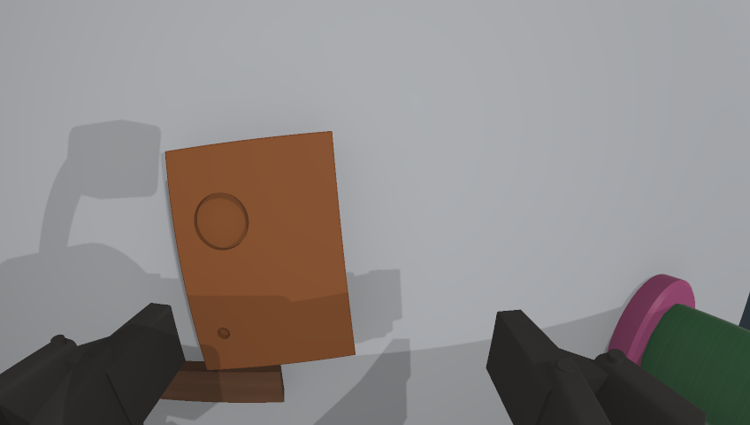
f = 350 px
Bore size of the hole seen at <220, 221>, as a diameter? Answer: about 0.019 m
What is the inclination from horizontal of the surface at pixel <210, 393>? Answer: about 0°
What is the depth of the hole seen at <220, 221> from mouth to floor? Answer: about 0.004 m
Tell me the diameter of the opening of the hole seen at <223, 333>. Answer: about 0.005 m
